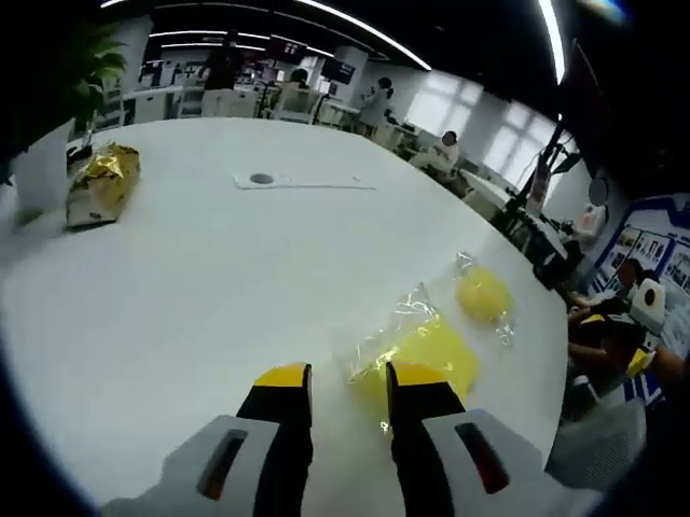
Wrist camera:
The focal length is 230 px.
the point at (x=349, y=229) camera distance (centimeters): 32.4
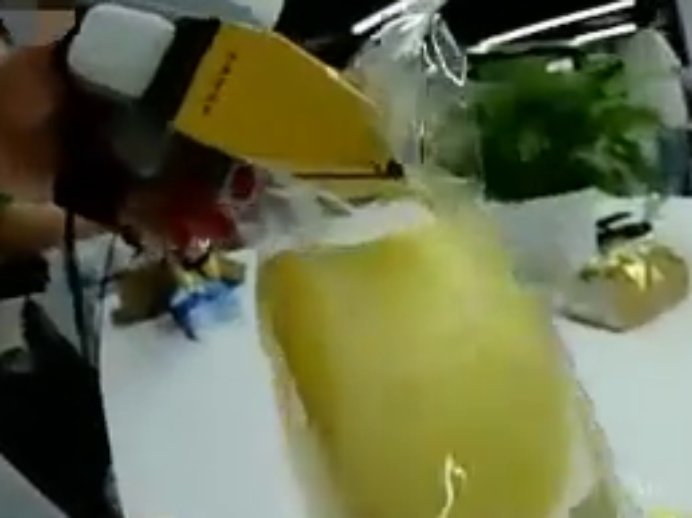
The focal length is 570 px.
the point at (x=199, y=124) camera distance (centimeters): 11.3
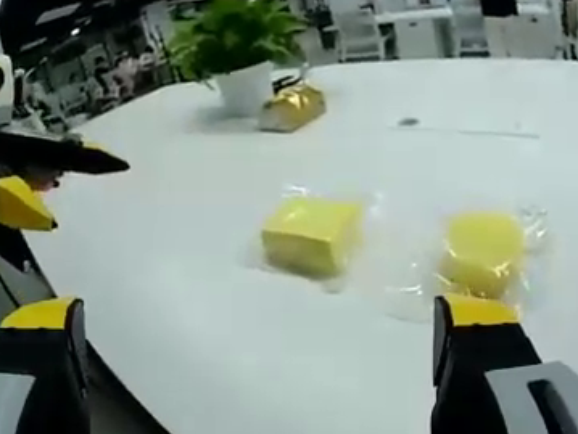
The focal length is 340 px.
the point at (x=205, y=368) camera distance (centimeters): 26.6
